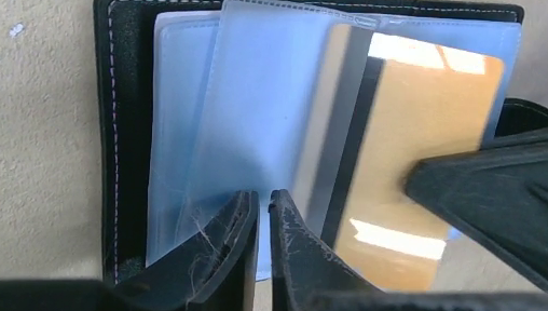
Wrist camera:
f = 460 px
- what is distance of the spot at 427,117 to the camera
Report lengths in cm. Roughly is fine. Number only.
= 15
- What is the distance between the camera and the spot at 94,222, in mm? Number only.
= 138
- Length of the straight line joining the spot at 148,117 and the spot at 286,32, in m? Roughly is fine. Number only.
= 0.04
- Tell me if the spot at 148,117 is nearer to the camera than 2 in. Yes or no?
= no
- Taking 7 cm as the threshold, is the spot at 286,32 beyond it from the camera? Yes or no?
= yes
